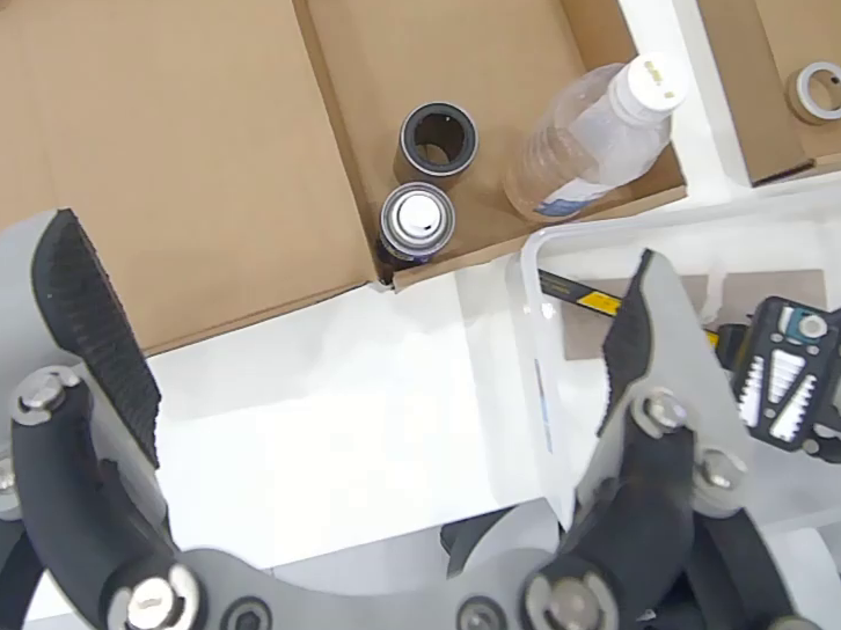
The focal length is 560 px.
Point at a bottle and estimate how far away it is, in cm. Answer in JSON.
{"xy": [605, 129], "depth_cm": 27.7}
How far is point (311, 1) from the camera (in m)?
0.443
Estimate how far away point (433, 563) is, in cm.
106.9
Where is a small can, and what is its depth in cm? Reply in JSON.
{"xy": [415, 231], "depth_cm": 32.0}
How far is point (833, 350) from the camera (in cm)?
24.3
